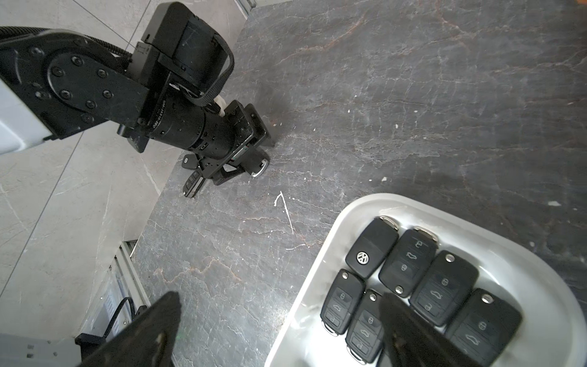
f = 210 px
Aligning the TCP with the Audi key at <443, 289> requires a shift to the right.
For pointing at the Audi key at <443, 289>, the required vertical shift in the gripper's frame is down.
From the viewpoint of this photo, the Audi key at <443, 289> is 0.190 m away.
